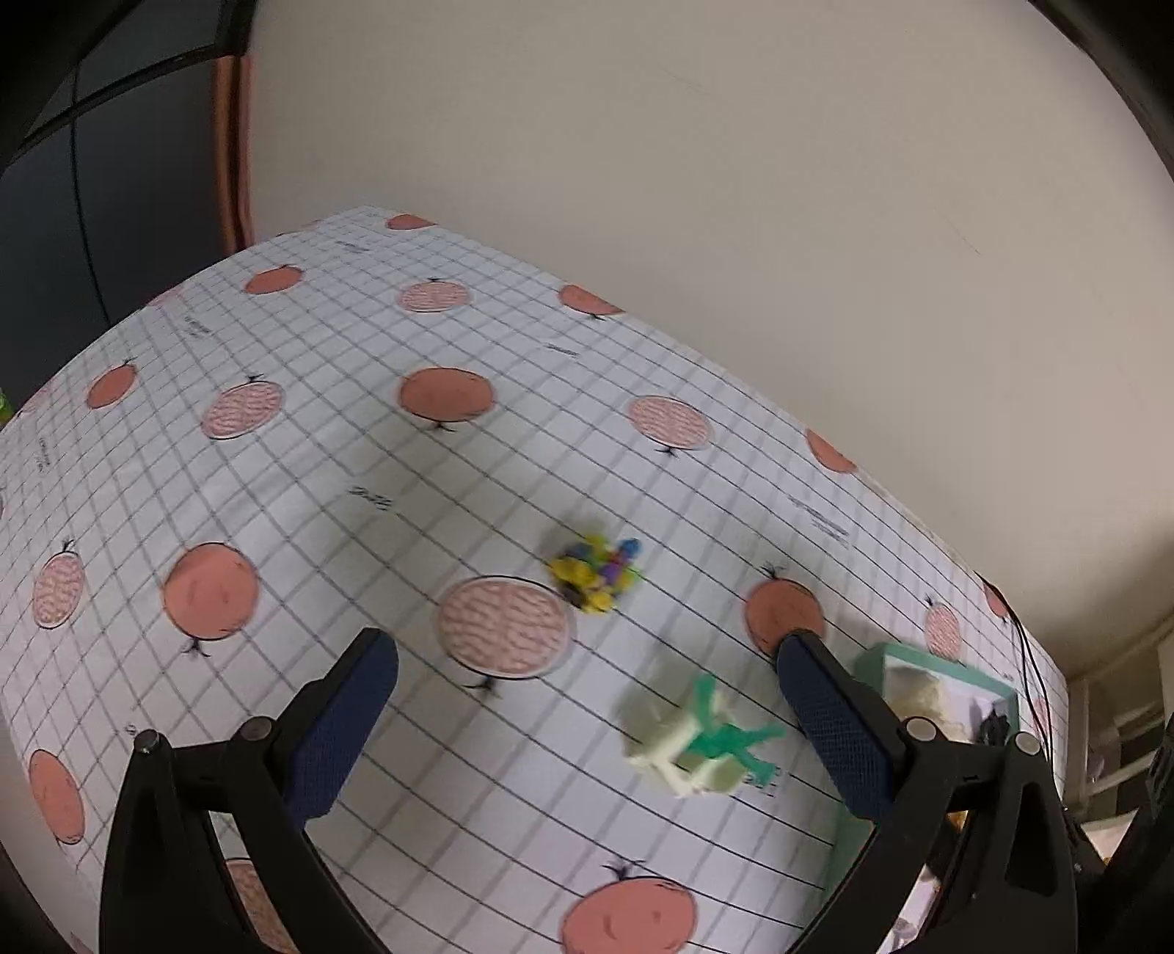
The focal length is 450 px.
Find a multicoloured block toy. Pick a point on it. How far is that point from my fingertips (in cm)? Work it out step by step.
Where the fingertips would meet: pixel (584, 622), depth ≈ 13.1 cm
Multicoloured block toy: pixel (593, 574), depth ≈ 22.2 cm
Ahead = object depth - fingertip depth = 22.2 - 13.1 = 9.1 cm
Right of the fingertips ≈ 0.4 cm
Down from the fingertips ≈ 0.0 cm
Total distance = sqrt(ahead^2 + right^2 + down^2) = sqrt(9.1^2 + 0.4^2 + 0.0^2) = 9.1 cm
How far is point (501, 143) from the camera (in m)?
0.431
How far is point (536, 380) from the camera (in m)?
0.346
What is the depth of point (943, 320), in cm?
30.1
